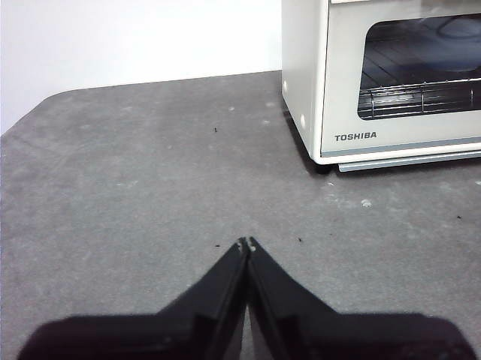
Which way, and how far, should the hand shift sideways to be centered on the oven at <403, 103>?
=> Close to 14.7 cm right.
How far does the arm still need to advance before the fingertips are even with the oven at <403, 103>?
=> Approximately 22.2 cm.
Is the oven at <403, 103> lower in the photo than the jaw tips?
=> No.
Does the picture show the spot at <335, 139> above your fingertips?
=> Yes.
